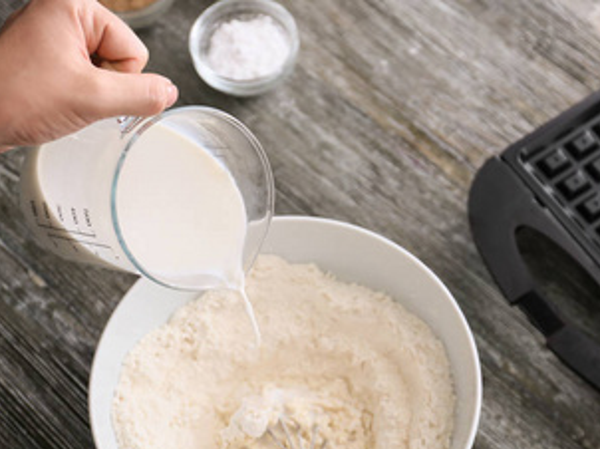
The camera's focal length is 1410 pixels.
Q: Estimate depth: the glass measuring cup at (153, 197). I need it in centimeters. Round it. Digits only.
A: 81
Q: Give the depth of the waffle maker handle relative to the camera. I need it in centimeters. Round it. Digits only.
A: 92
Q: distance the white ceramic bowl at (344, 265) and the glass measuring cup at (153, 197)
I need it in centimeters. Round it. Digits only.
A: 16
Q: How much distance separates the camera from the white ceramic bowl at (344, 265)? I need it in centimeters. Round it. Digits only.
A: 91
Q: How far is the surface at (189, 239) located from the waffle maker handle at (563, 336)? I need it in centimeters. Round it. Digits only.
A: 26
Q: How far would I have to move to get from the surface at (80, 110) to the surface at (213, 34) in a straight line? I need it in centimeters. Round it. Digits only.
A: 27
